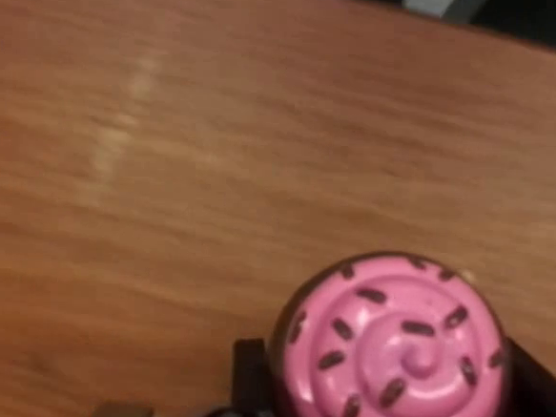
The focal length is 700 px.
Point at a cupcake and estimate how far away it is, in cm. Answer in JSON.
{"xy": [395, 364], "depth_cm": 12.8}
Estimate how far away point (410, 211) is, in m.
0.211
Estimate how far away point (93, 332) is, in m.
0.206
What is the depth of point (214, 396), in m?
0.207
